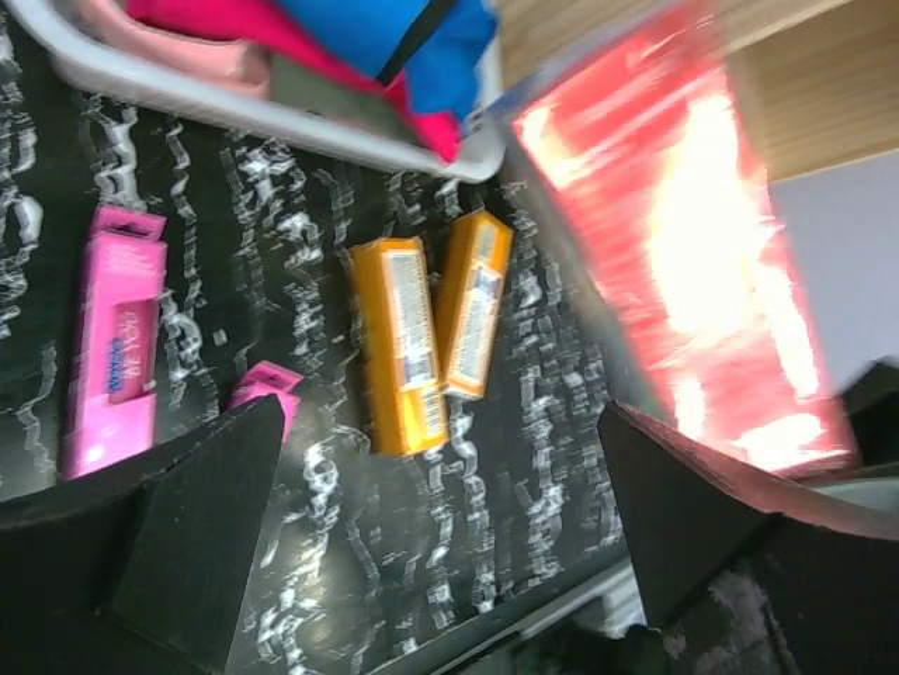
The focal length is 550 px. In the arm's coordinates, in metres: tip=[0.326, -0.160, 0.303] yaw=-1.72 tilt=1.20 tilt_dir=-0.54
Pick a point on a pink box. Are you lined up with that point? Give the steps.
Pink box: pixel (114, 397)
Spot straight below the gripper: (148, 422)
Offset right in the picture ~ -0.019 m
Offset up in the picture ~ 0.014 m
Picture right, in the arm's axes = (cos(yaw), sin(yaw)) = (cos(-1.72), sin(-1.72)) = (-0.149, -0.989)
Picture up, in the arm's axes = (-sin(yaw), cos(yaw)) = (0.989, -0.149)
Move = offset right * picture right + offset up * picture up = -0.019 * (-0.149, -0.989) + 0.014 * (0.989, -0.149) = (0.017, 0.017) m
Target = tip + move = (0.326, -0.160) + (0.017, 0.017) = (0.343, -0.143) m
Length of the move = sqrt(0.017**2 + 0.017**2) = 0.024 m
Lined up (within 0.02 m)? 0.024 >= 0.02, so no
